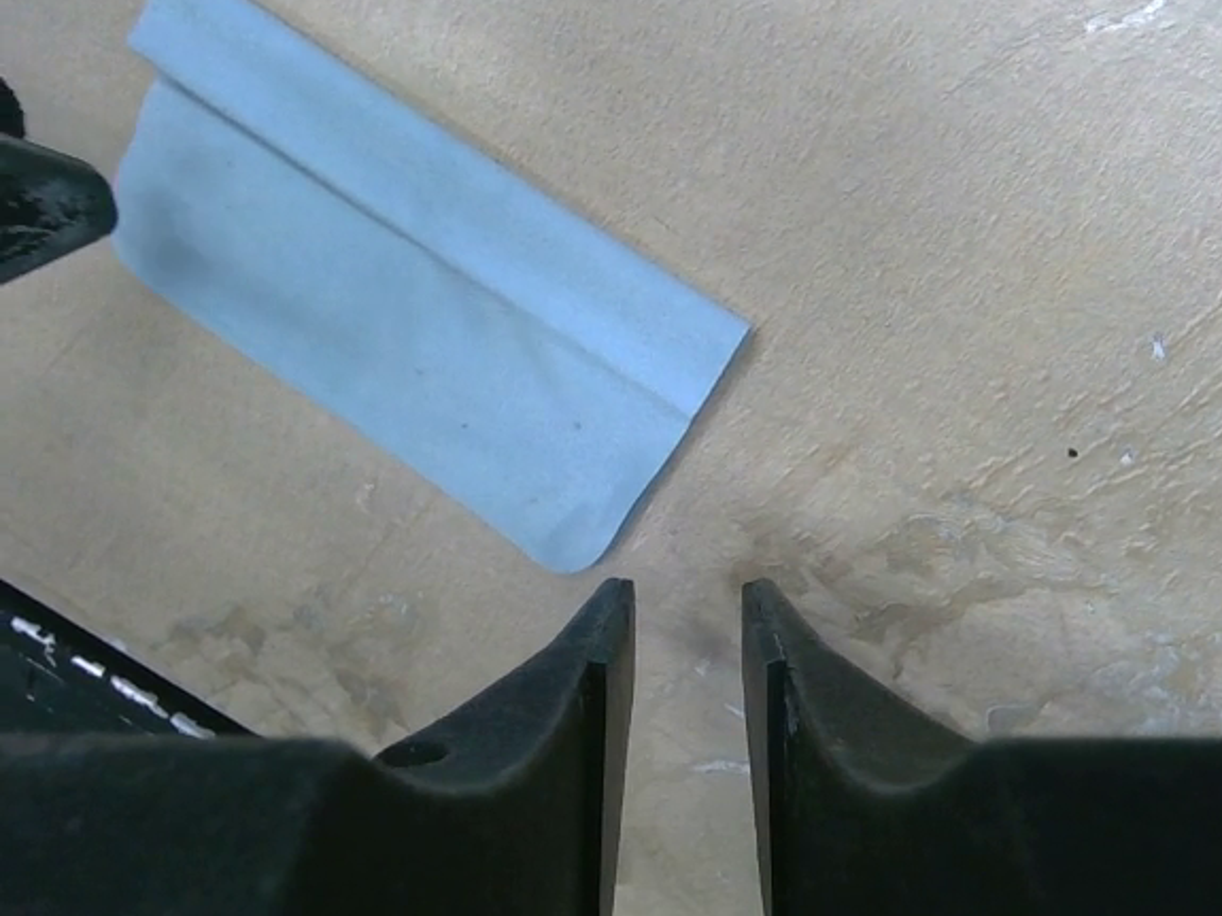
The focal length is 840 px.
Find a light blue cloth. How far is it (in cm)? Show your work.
Pixel: (532, 364)
Endpoints: (141, 116), (667, 458)
Span in the image = √((667 − 141)² + (458 − 116)²) = 627 px
Physical span ≈ 13.7 cm
Distance = focal length × physical span / span in the image = 840 × 13.7 / 627 = 18.4 cm
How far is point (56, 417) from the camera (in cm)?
20.3
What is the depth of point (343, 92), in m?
0.17
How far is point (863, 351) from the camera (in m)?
0.16
